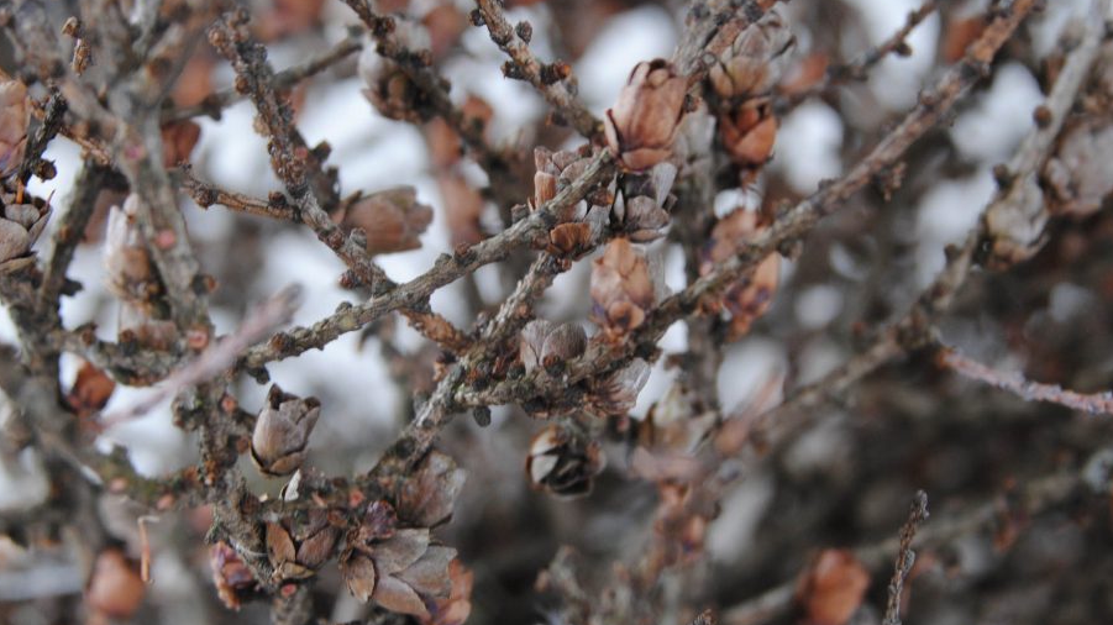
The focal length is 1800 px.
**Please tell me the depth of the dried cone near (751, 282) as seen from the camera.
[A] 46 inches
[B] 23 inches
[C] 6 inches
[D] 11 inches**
D

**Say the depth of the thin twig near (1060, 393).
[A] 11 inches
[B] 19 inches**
A

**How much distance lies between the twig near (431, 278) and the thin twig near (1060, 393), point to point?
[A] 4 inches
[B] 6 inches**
A

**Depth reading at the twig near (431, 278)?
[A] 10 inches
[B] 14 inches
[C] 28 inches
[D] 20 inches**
A

